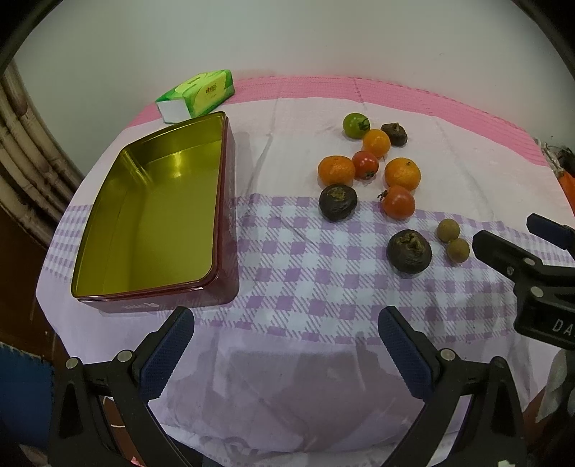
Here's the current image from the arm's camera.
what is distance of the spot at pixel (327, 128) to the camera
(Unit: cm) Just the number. 28.4
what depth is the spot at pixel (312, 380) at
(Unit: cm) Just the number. 14.3
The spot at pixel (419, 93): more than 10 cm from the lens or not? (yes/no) Yes
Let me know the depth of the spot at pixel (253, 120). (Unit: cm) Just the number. 31.4
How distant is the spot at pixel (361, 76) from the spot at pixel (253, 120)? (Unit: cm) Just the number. 30.8
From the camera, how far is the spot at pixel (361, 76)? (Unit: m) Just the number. 0.386
